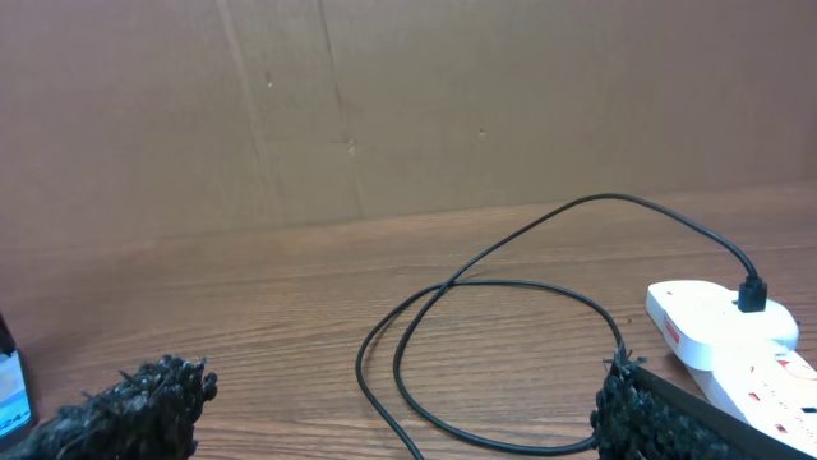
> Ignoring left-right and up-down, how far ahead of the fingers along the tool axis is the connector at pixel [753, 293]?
Along the tool axis, the connector at pixel [753, 293] sits beyond the tool tip by 153 mm.
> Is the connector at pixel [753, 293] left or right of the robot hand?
Relative to the end effector, the connector at pixel [753, 293] falls on the right.
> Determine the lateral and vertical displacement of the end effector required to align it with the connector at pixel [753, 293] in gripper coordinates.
The alignment correction needed for the connector at pixel [753, 293] in the end effector's frame is 224 mm to the right and 77 mm down.
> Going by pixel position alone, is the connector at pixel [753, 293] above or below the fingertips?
The connector at pixel [753, 293] appears above the fingertips in the image.
